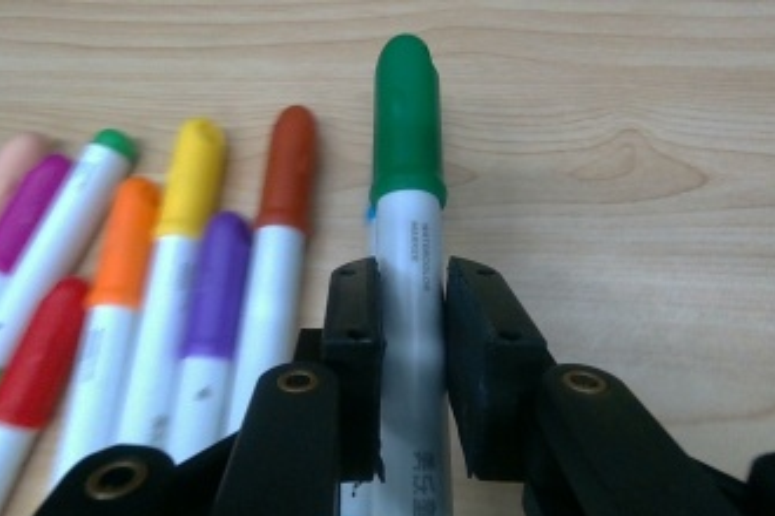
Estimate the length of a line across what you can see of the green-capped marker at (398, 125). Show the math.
Real span ≈ 1.6 cm
Edges: (374, 125), (440, 125)
Span in the image = 440 - 374 = 66 px
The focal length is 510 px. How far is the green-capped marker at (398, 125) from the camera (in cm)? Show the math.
Distance = focal length × real span / span in the image = 510 × 1.6 / 66 = 12.4 cm
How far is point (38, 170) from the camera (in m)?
0.176
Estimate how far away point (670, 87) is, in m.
0.161
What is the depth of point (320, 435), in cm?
6.2
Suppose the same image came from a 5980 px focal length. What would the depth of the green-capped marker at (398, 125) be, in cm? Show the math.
Distance = focal length × real span / span in the image = 5980 × 1.6 / 66 = 145.0 cm
